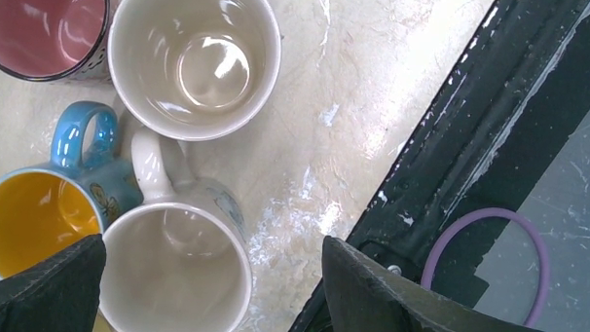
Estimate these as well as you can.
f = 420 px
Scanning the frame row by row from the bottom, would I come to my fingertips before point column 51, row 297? No.
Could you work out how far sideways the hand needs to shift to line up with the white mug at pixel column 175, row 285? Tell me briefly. It's 0.04 m left.
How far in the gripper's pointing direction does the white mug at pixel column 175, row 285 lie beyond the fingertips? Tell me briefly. Looks like 0.07 m.
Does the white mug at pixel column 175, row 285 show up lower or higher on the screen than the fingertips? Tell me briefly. In the camera image, the white mug at pixel column 175, row 285 appears lower than the fingertips.
